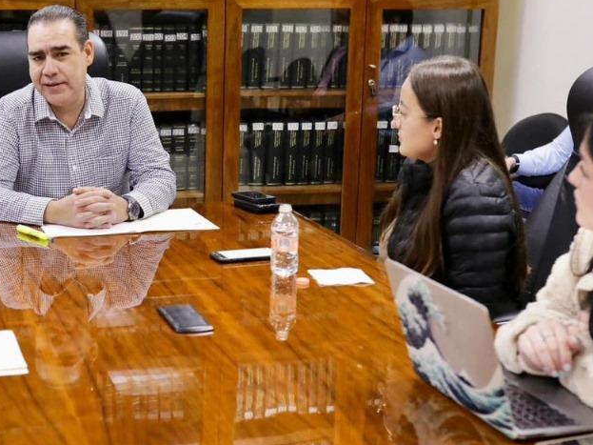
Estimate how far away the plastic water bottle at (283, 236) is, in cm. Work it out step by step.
Edges: (285, 203), (284, 278)
Real size across the view ~ 17.0 cm
Apparent size = sqrt((285 - 284)**2 + (278 - 203)**2) = 75 px
Focal length ~ 1050 px
Depth = focal length * real size / apparent size = 1050 * 17.0 / 75 = 238.0 cm
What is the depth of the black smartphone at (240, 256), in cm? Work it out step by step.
Edges: (210, 257), (270, 253)
Real size across the view ~ 14.6 cm
Apparent size = sqrt((270 - 210)**2 + (257 - 253)**2) = 60 px
Depth = focal length * real size / apparent size = 1050 * 14.6 / 60 = 255.5 cm
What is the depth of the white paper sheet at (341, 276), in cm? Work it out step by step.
Edges: (310, 277), (368, 275)
Real size across the view ~ 13.0 cm
Apparent size = sqrt((368 - 310)**2 + (277 - 275)**2) = 58 px
Depth = focal length * real size / apparent size = 1050 * 13.0 / 58 = 235.3 cm
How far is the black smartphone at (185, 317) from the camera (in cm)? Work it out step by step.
Edges: (158, 309), (213, 332)
Real size across the view ~ 11.4 cm
Apparent size = sqrt((213 - 158)**2 + (332 - 309)**2) = 60 px
Depth = focal length * real size / apparent size = 1050 * 11.4 / 60 = 199.5 cm
